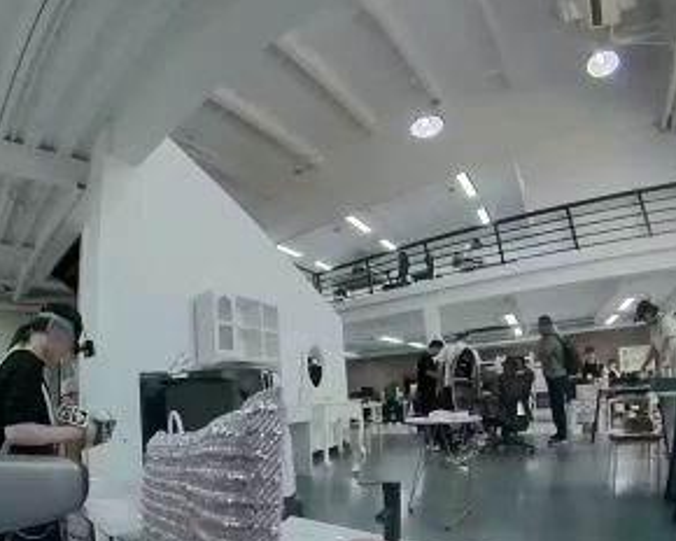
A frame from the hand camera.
The surface at (203, 318) is how far from the camera?
Approximately 3.0m.

So how far is the surface at (490, 239) from the surface at (399, 458)?
Approximately 4.5m.

Please report the distance between the lens and the surface at (350, 306).
Approximately 7.1m.

The surface at (490, 239): how much farther than the surface at (472, 402)?
Approximately 2.5m.

